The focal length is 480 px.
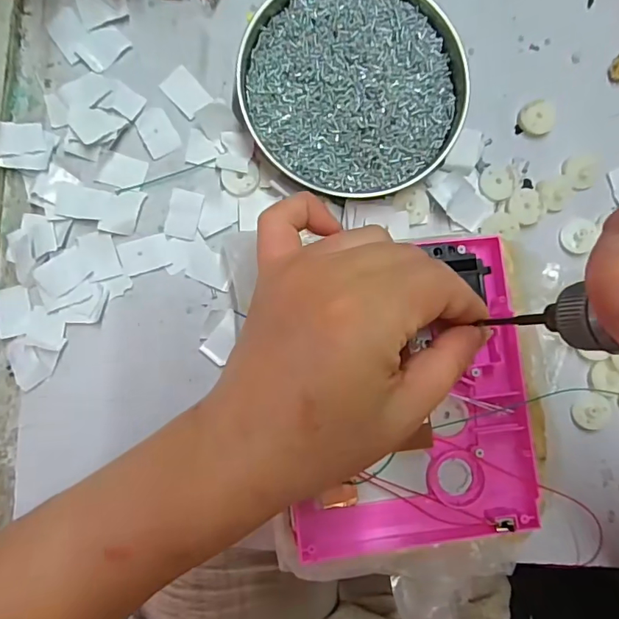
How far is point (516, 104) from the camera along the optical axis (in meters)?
0.319

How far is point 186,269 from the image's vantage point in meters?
0.296

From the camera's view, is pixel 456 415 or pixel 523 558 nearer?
pixel 456 415

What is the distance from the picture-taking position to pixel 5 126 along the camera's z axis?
28.9cm

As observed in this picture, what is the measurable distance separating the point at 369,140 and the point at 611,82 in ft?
0.582

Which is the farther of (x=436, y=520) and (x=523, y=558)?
(x=523, y=558)

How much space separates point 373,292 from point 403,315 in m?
0.012

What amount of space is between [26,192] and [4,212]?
1.8cm

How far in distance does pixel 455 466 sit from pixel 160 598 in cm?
23.8

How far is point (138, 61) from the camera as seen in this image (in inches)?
11.86

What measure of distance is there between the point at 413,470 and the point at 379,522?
34 millimetres

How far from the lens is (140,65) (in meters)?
0.301

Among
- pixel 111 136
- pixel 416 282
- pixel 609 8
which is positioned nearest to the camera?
pixel 416 282

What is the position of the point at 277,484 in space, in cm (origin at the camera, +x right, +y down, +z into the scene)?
(-1.1, 6.1, 16.5)

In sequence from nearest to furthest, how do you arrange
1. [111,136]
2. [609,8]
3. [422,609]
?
[422,609] → [111,136] → [609,8]

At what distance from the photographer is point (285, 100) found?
29.7 cm

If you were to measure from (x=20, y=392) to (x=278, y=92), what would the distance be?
0.239 m

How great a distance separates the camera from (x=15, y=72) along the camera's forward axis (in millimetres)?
294

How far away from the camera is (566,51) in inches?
12.73

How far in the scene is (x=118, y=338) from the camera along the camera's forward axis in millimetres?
293

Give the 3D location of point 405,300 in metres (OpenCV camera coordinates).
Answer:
(0.032, -0.003, 0.157)

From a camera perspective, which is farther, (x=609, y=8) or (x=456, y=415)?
(x=609, y=8)

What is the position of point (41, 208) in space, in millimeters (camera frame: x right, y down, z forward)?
(-161, -60, 291)
